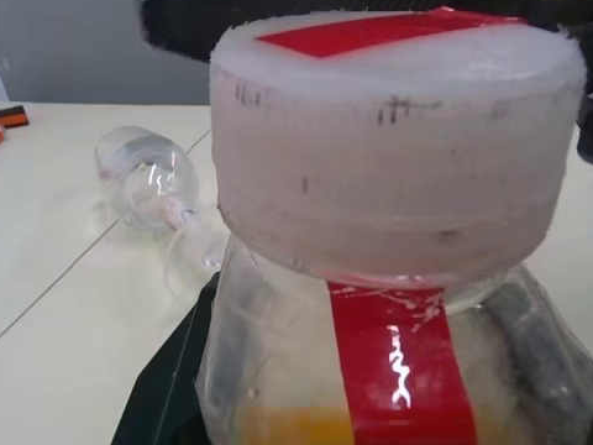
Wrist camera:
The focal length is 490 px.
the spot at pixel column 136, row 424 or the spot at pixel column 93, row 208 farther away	the spot at pixel column 93, row 208
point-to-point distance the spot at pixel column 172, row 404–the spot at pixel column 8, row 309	28.7 centimetres
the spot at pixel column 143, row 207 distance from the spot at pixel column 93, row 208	9.0 centimetres
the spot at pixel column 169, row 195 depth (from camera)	32.7 centimetres
